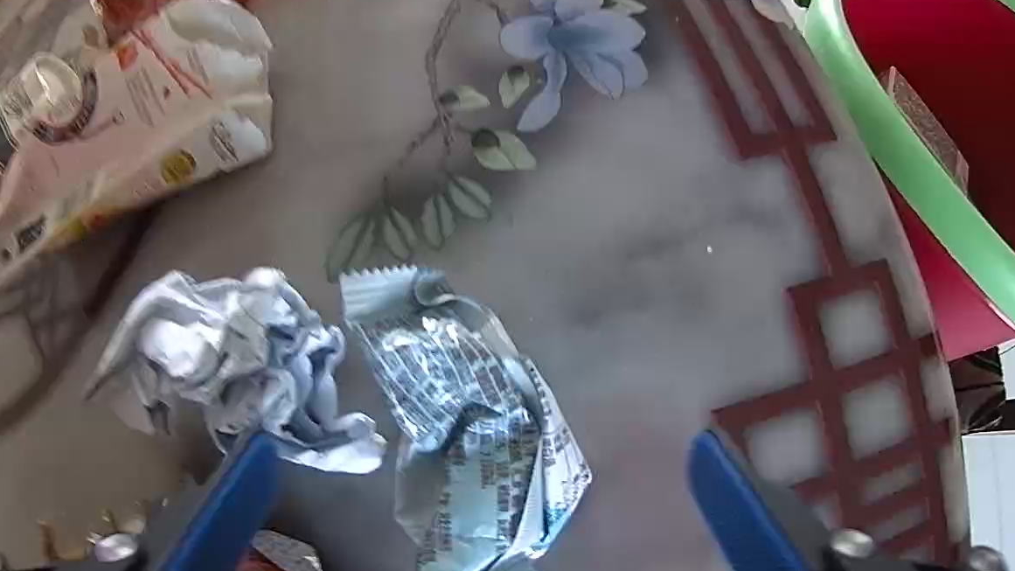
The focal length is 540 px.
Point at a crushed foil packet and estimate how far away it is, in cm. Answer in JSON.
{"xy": [494, 476], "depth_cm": 12.0}
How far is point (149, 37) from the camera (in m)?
0.167
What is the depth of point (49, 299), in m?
0.207
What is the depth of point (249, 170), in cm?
19.7
